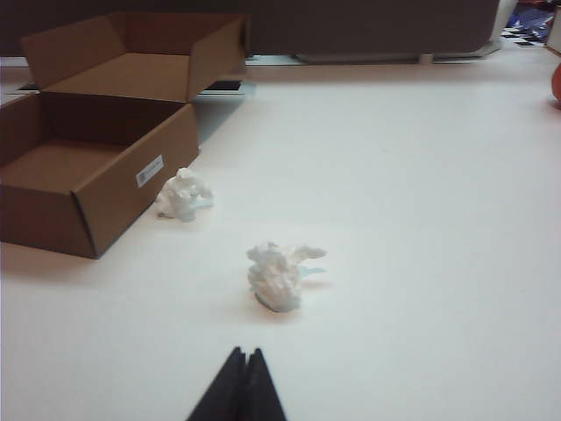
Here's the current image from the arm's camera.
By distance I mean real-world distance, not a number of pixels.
What is the distance between point (13, 283) and point (351, 69), measured point to point?
roughly 59.6 cm
What is the distance between point (56, 362) and point (55, 19), measured point to point?
roughly 68.1 cm
What is the distance between point (39, 333) and point (389, 71), measured point to point?
roughly 63.6 cm
does the camera sit more than 10 cm from point (39, 333)
yes
